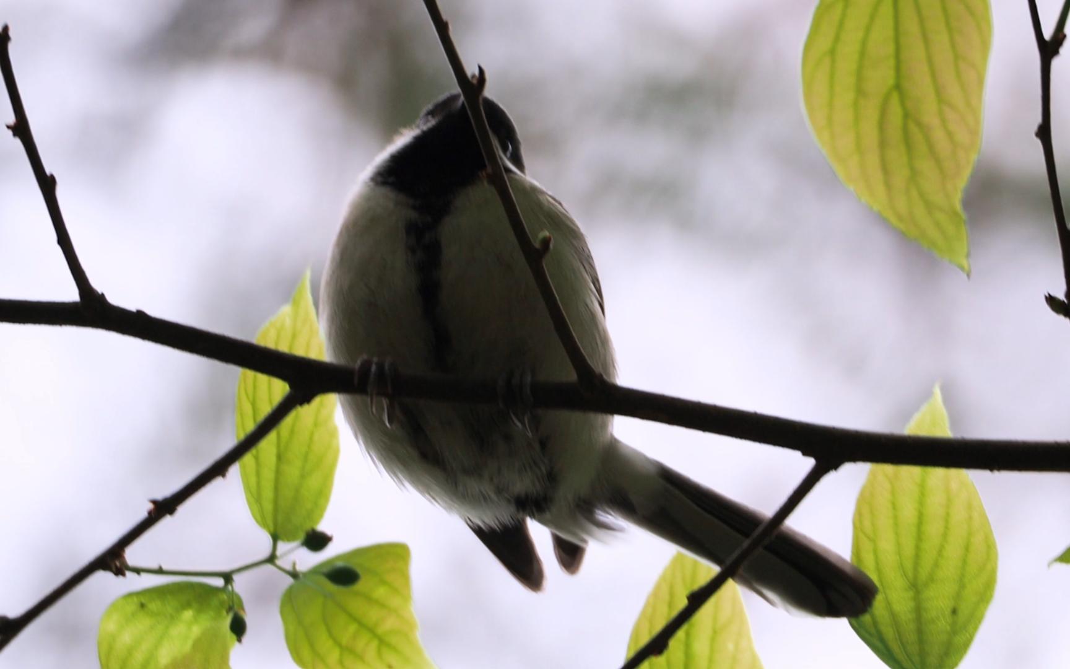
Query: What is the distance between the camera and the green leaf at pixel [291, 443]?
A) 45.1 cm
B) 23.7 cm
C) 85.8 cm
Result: B)
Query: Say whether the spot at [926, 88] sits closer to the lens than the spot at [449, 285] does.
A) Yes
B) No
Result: A)
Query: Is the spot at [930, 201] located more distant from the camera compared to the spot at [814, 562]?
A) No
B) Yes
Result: A)
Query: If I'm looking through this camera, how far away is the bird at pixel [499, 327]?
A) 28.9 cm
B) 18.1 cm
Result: A)
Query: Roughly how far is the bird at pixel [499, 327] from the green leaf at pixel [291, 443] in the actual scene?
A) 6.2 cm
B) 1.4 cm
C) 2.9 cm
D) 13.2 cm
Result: A)
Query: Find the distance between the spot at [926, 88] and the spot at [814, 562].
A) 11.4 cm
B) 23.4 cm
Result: A)
